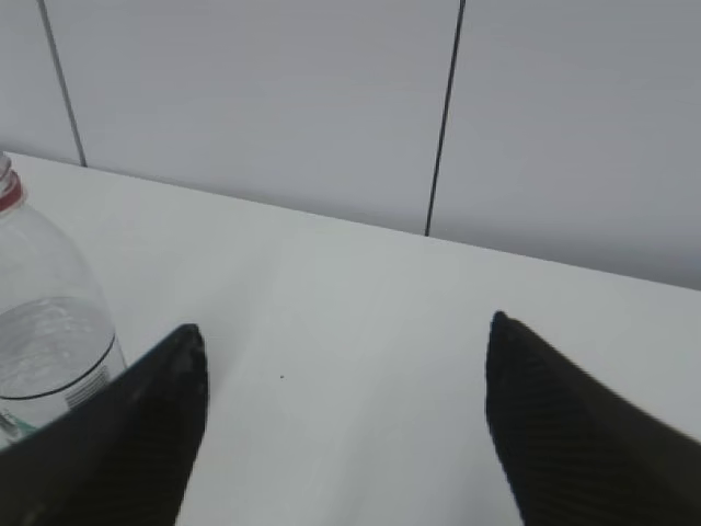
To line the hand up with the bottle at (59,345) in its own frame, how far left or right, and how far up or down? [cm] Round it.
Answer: left: 12, then down: 7
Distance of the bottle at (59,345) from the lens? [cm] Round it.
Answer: 24
